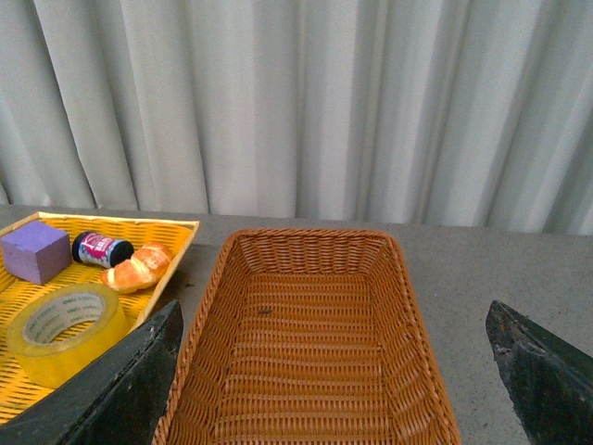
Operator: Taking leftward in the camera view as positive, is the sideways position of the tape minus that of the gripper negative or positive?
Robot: positive
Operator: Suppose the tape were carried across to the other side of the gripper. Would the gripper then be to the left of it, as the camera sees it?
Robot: yes
